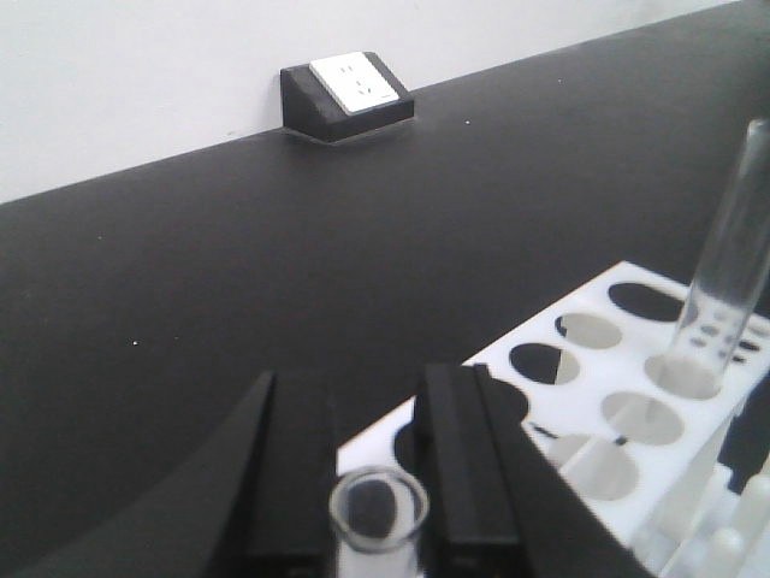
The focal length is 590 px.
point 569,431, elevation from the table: 9.9 cm
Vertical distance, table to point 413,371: 0.0 cm
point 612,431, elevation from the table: 9.9 cm
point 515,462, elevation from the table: 16.3 cm
